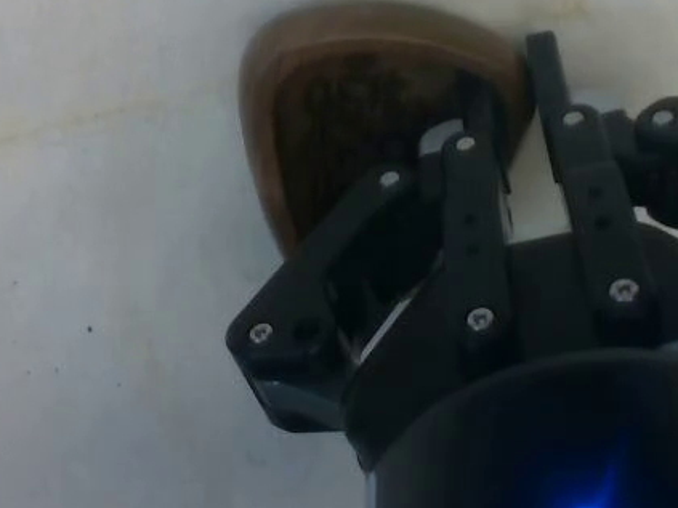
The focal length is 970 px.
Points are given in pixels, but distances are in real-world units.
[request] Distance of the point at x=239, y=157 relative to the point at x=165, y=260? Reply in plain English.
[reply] Close to 45 mm.
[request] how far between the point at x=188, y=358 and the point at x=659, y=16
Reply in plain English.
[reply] Somewhere around 182 mm.
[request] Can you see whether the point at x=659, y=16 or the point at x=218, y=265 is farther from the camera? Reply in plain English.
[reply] That's the point at x=218, y=265.
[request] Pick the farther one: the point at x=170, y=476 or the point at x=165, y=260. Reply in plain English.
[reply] It would be the point at x=170, y=476.
